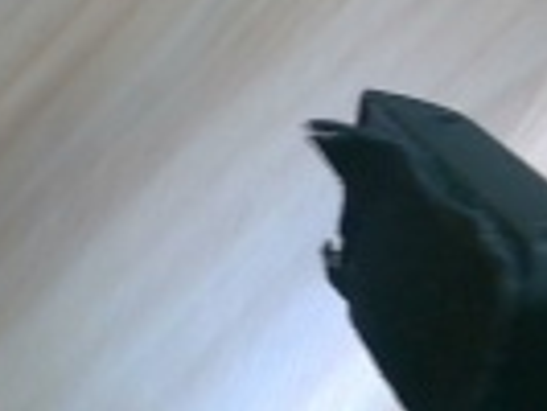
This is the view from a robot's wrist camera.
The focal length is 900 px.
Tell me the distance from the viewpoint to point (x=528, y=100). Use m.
Approx. 0.262 meters
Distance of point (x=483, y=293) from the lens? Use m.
Approx. 0.088 meters
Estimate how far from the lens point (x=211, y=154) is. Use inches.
Approx. 9.0 inches
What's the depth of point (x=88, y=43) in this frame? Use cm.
Approx. 22.0 centimeters
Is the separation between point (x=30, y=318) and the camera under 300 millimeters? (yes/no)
Yes
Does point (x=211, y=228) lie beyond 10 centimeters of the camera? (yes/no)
Yes
